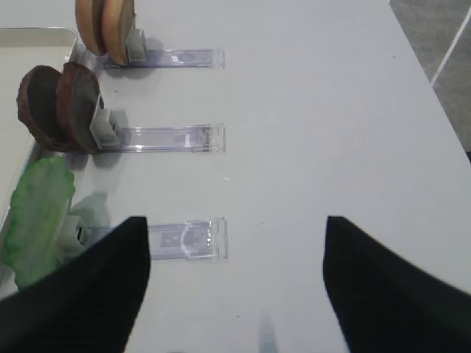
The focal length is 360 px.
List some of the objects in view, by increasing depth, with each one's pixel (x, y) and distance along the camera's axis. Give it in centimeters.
- green toy lettuce: [41, 199]; 28.0 cm
- clear plastic rail: [201, 239]; 34.2 cm
- tan toy bun: [88, 13]; 41.5 cm
- tan toy bun: [118, 16]; 41.8 cm
- clear plastic rail: [204, 137]; 41.9 cm
- clear plastic rail: [214, 57]; 50.6 cm
- white tray: [21, 50]; 50.8 cm

